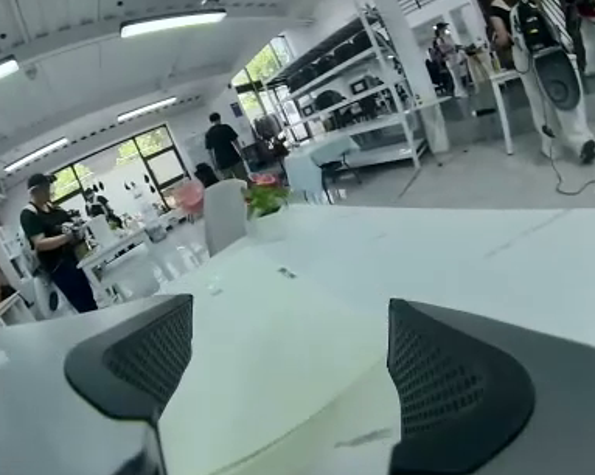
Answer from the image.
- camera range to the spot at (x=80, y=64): 1668 millimeters
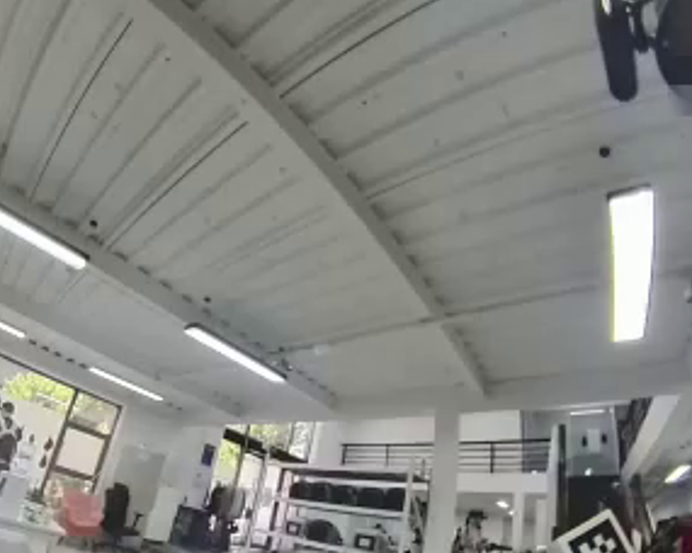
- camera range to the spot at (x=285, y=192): 2237 millimeters
